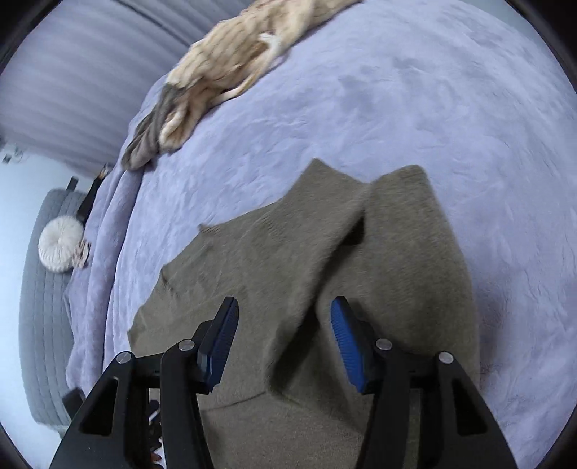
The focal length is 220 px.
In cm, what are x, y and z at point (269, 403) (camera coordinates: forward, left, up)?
(16.4, 1.1, -14.1)

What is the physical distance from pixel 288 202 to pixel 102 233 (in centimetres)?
60.0

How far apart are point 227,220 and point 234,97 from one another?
0.813 ft

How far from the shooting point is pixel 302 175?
0.193 m

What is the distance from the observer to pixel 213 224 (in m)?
0.260

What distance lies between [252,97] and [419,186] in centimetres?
27.1

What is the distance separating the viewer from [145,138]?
0.411 metres

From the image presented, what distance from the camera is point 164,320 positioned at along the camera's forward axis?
0.293m

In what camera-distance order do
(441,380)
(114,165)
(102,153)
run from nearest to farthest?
(441,380)
(102,153)
(114,165)

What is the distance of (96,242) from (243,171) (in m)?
0.578

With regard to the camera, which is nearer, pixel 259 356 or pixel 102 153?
pixel 259 356

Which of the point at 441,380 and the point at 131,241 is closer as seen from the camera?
the point at 441,380

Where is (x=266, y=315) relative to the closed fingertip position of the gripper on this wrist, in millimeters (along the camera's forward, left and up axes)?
(56, 14, -23)

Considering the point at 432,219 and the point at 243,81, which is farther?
the point at 243,81

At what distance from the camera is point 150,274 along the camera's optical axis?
34.9cm

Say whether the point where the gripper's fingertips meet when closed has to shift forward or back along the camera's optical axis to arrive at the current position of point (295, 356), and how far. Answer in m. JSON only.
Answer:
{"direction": "forward", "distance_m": 0.028}

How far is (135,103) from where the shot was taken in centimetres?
111.7

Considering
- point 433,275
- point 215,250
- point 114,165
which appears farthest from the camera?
point 114,165

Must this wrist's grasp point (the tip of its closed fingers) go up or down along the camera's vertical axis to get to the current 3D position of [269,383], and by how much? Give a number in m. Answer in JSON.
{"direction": "down", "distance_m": 0.075}

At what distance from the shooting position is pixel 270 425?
15.5 cm

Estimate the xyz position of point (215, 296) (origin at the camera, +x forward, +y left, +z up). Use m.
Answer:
(0.233, 0.074, -0.055)

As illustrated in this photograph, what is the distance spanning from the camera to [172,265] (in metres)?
0.302

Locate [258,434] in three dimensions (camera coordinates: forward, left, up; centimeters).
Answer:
(15.7, 2.3, -18.3)

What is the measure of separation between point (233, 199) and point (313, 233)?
12.0 cm

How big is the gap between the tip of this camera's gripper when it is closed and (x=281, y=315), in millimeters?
49

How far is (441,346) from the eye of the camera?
0.091 m

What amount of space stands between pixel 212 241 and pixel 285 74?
25.7 centimetres
